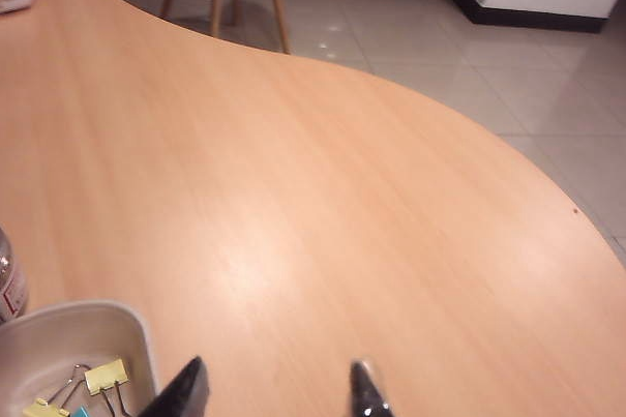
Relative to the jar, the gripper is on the right.
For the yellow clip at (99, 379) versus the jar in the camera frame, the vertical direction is down.
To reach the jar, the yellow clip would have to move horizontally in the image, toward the left.
